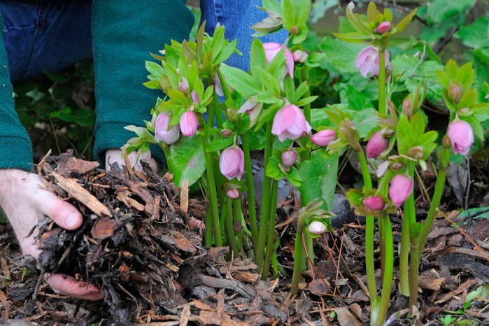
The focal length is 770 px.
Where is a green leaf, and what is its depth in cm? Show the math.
Pixel: (319, 178)
Endpoints: (321, 150), (323, 208)
Span in pixels = √((323 - 321)² + (208 - 150)²) = 58 px
Physical span ≈ 7.8 cm
Depth = focal length · physical span / span in pixels = 770 · 7.8 / 58 = 103.6 cm
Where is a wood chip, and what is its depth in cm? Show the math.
Pixel: (81, 194)
Endpoints: (51, 171), (111, 216)
Span in pixels = √((111 - 51)² + (216 - 171)²) = 75 px
Physical span ≈ 9.4 cm
Depth = focal length · physical span / span in pixels = 770 · 9.4 / 75 = 96.5 cm
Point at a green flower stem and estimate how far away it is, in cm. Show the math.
Pixel: (369, 233)
Endpoints: (362, 150), (373, 304)
Span in pixels = √((373 - 362)² + (304 - 150)²) = 154 px
Physical span ≈ 20.0 cm
Depth = focal length · physical span / span in pixels = 770 · 20.0 / 154 = 100.0 cm
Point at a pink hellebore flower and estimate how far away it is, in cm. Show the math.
Pixel: (289, 123)
Endpoints: (273, 122), (310, 126)
Span in pixels = √((310 - 273)² + (126 - 122)²) = 37 px
Physical span ≈ 4.4 cm
Depth = focal length · physical span / span in pixels = 770 · 4.4 / 37 = 91.6 cm
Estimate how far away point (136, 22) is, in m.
1.323
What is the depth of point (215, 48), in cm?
99.5
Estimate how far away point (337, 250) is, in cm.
121.1
